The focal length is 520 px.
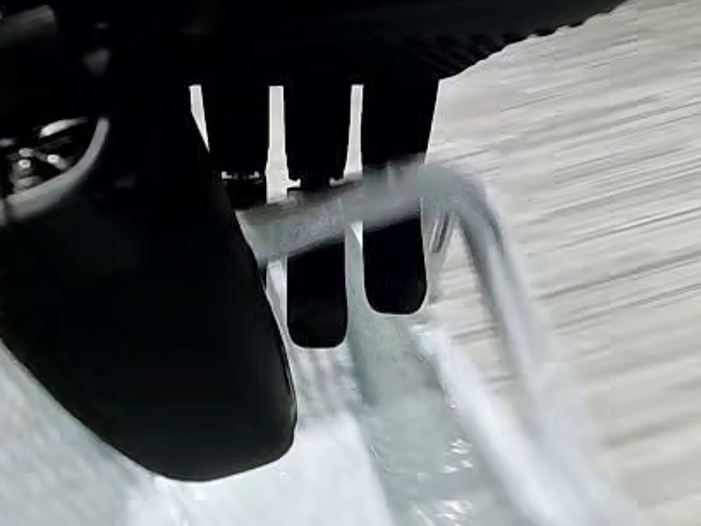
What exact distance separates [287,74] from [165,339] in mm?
40

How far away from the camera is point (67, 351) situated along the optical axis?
0.201ft

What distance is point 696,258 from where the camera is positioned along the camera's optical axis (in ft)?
3.642

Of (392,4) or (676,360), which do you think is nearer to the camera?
(392,4)

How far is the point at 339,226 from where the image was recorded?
0.321 feet

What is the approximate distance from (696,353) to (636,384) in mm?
121

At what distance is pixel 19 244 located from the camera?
52 mm

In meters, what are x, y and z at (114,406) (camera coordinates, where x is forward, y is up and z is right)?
(0.068, -0.020, -0.032)

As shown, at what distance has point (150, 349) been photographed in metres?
0.065

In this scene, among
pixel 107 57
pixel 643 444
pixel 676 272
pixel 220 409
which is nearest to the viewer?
pixel 107 57

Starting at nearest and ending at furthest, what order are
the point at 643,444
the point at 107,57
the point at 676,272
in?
the point at 107,57, the point at 643,444, the point at 676,272

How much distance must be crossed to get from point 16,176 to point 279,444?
6.0 centimetres

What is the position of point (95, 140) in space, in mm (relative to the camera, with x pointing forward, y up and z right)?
(52, 13, -27)

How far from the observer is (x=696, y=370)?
0.899 metres

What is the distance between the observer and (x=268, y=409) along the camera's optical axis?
0.083 metres

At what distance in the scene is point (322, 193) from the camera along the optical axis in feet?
0.319

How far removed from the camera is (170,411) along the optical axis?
7.3 centimetres

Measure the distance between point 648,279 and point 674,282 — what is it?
4.0 cm

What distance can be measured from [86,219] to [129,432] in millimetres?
35

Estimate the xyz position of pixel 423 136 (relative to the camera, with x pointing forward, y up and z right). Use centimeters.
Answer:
(10.3, 2.5, 1.4)

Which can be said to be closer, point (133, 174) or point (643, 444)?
point (133, 174)

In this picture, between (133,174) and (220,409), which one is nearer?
(133,174)

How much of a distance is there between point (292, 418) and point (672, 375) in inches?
37.55
